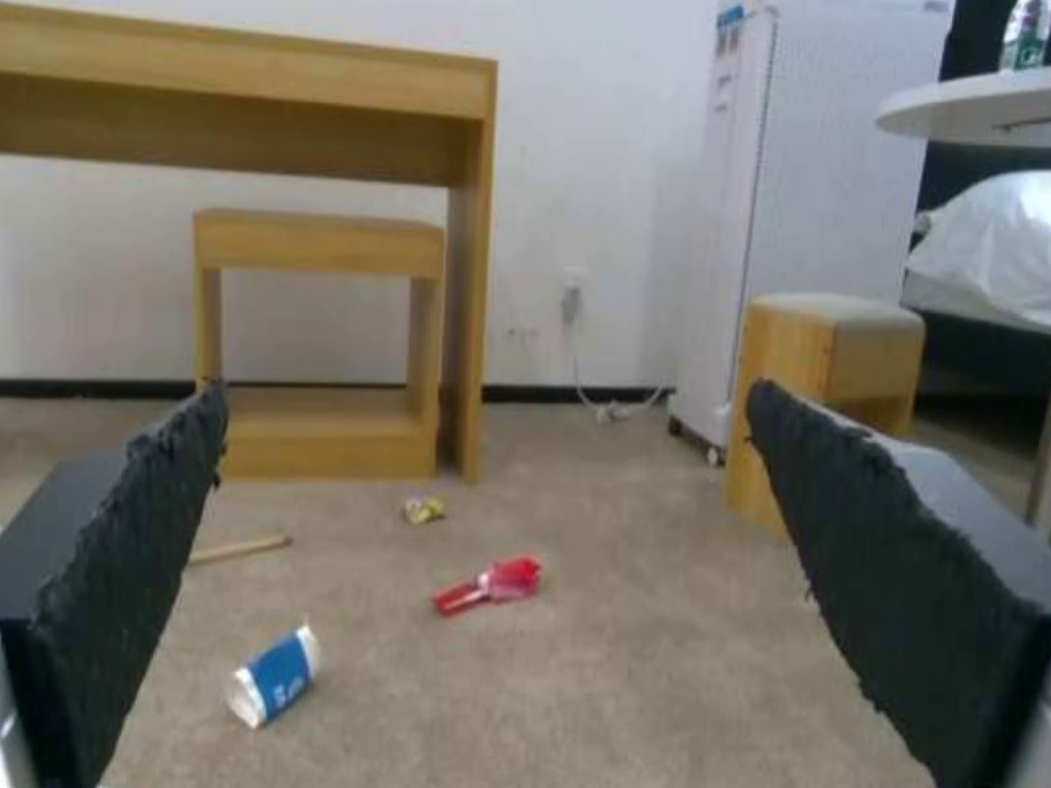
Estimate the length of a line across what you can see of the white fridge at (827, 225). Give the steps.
Actual size ≈ 60.4 cm
Opposite edges: (697, 207), (909, 237)
Apparent size = √((909 - 697)² + (237 - 207)²) = 214 px
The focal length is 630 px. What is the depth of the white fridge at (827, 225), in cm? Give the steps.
Distance from the camera = focal length · actual size / apparent size = 630 · 60.4 / 214 = 177.8 cm
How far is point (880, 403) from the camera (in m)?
1.530
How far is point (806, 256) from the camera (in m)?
1.798
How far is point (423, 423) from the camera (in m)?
1.643
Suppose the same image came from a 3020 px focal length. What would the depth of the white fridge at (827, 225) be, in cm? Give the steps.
Distance from the camera = focal length · actual size / apparent size = 3020 · 60.4 / 214 = 852.4 cm
